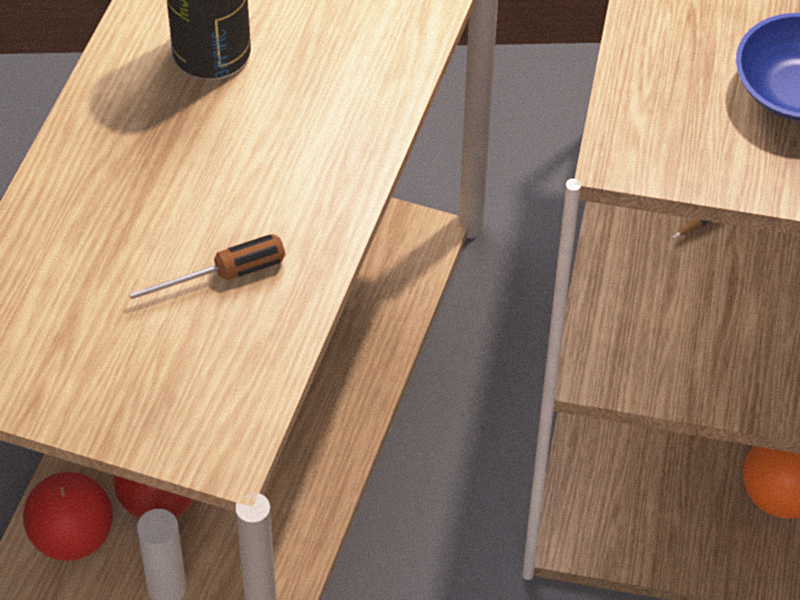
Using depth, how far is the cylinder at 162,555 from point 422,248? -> ~1.2 ft
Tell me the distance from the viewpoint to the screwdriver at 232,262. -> ~4.7 ft
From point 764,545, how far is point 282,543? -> ~1.1 ft
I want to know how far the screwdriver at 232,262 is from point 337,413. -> ~1.1 ft
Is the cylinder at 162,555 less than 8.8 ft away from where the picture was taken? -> yes
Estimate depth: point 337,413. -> ~5.6 ft
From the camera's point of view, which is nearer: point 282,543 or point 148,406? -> point 148,406
